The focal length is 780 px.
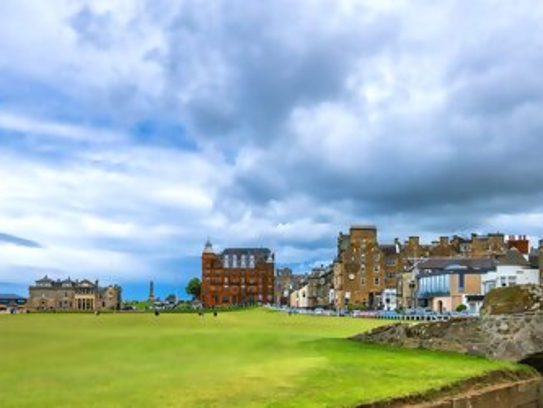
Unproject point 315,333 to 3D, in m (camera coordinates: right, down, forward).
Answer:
(1.74, 5.09, 30.76)

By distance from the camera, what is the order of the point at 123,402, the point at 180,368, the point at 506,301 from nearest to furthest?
the point at 123,402 < the point at 180,368 < the point at 506,301

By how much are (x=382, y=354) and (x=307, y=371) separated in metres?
4.55

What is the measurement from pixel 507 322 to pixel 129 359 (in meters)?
10.2

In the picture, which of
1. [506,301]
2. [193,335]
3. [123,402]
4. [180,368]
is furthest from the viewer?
[193,335]

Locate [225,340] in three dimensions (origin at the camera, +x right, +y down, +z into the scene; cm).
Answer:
(-146, 440, 2544)

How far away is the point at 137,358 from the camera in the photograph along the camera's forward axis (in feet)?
66.2

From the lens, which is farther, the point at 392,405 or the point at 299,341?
the point at 299,341

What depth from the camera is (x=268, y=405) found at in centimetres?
1263

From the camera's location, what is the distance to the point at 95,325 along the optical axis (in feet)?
143

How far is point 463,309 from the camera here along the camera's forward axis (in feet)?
249

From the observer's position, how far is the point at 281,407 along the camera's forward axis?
41.3 ft

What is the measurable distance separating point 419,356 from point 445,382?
4512mm

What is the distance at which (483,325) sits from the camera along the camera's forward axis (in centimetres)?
2180

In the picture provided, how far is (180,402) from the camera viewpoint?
41.7 ft

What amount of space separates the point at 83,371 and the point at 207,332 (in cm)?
1416

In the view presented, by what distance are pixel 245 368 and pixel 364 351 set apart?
5148 millimetres

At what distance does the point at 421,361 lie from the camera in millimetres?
19641

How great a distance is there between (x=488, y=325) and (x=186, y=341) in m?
9.23

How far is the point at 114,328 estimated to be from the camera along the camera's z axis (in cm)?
3832

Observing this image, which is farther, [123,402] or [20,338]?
[20,338]

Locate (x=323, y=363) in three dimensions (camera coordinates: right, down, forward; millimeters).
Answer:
(1233, 3738, 18398)

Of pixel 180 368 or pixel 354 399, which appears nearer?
pixel 354 399
